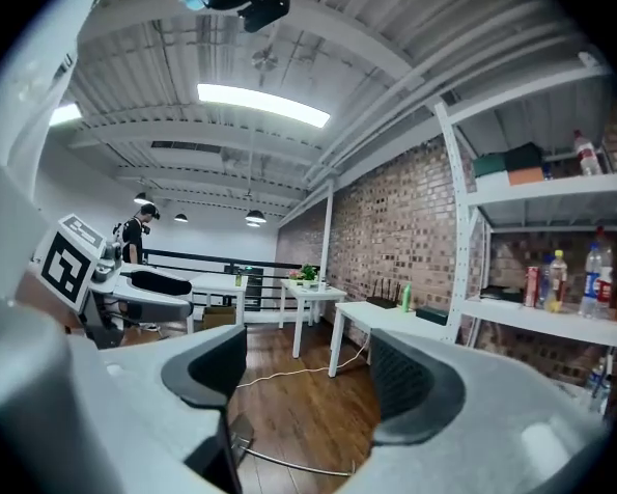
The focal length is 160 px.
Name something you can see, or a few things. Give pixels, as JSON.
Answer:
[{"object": "pan", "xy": [240, 435]}]

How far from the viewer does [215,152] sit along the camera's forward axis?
2.125m

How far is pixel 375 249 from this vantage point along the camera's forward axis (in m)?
1.713

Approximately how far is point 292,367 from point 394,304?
1.150 meters

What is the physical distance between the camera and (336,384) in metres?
1.117

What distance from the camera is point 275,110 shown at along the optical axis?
110.5 cm

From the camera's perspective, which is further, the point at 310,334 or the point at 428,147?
the point at 310,334

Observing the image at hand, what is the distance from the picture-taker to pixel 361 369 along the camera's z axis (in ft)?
4.346

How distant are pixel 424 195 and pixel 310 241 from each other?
8.651 ft

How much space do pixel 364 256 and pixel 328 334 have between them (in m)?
1.250

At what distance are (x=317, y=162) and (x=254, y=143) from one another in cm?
99.4

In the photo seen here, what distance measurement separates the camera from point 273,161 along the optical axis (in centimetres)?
282.9

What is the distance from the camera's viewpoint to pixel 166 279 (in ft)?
0.615

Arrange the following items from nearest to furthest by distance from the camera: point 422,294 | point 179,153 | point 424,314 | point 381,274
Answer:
point 424,314 → point 422,294 → point 381,274 → point 179,153

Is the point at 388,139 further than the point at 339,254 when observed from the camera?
No

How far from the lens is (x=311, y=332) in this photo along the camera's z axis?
2129 mm

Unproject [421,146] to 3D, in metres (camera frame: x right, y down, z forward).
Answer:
(1.112, -0.992, 1.191)

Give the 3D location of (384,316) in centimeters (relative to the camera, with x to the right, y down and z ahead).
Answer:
(55.9, 50.8, 103.1)
